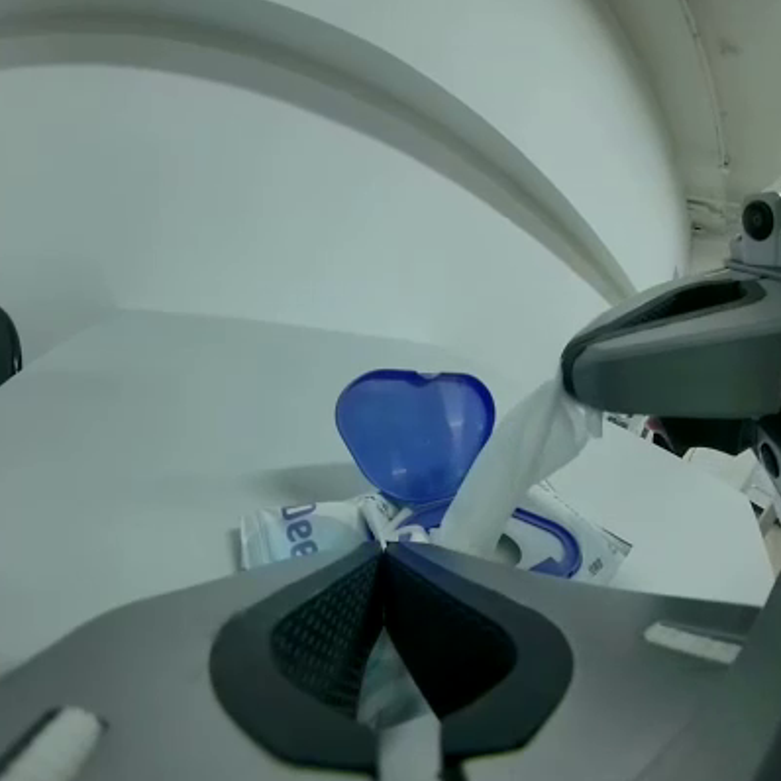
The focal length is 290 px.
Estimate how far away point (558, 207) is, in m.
1.004
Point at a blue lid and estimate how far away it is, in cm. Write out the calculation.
Position in the image: (415, 432)
Endpoints: (409, 503), (417, 373)
Apparent span = sqrt((417 - 409)**2 + (503 - 373)**2) = 130 px
Actual span ~ 7.0 cm
Depth = focal length * actual span / apparent span = 290 * 7.0 / 130 = 15.6 cm
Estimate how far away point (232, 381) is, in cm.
31.9
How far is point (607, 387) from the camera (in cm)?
8.5
